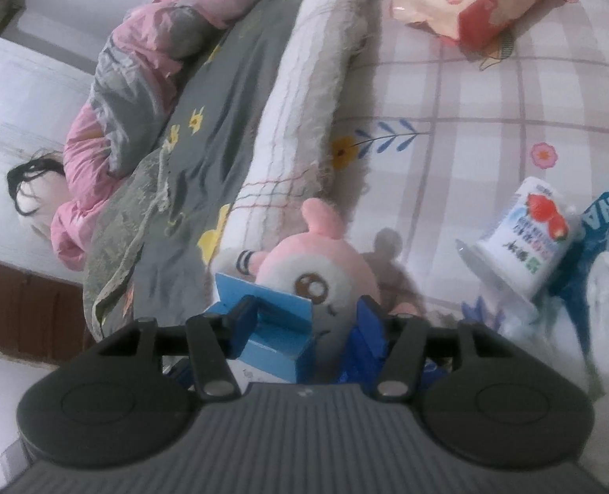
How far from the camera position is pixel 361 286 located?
174mm

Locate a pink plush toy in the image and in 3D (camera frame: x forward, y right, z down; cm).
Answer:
(321, 268), at (17.5, 1.0, 1.3)

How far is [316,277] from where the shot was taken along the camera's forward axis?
173mm

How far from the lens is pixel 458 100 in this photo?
8.12 inches

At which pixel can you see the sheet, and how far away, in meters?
(459, 110), 0.205 meters

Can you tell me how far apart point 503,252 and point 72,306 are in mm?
2787

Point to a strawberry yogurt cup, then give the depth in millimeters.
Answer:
(526, 237), 116 millimeters

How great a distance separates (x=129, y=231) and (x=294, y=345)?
19.96 inches

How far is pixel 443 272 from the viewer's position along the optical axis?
193mm

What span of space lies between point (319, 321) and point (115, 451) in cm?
11.0

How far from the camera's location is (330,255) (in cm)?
17.9

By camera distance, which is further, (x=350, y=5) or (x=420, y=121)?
(x=350, y=5)

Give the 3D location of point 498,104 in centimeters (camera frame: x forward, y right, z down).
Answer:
(18.1, 15.8, -11.4)

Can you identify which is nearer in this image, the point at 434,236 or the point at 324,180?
the point at 434,236

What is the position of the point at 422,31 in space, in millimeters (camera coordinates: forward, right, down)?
(238, 129, -233)

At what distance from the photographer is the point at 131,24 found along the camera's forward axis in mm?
554

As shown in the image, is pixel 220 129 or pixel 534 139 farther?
pixel 220 129

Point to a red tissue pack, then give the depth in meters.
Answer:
[478, 16], 0.162 meters

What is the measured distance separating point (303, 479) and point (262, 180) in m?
0.231

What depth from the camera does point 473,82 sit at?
0.198 metres

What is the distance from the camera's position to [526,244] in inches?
4.54
